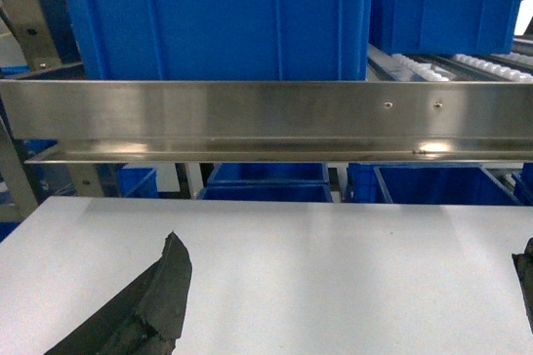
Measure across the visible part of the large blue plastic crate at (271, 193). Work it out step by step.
True size ≈ 35.0 cm
Edge pixels: (199, 193), (330, 193)
Size in pixels = 330 - 199 = 131 px
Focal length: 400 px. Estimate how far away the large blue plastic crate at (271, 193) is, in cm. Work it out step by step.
Distance from the camera = focal length · true size / size in pixels = 400 · 35.0 / 131 = 106.9 cm
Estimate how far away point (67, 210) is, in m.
0.541
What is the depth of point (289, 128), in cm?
47.0
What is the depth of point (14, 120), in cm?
46.3
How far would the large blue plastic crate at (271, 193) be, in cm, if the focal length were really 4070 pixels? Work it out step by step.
Distance from the camera = focal length · true size / size in pixels = 4070 · 35.0 / 131 = 1087.4 cm
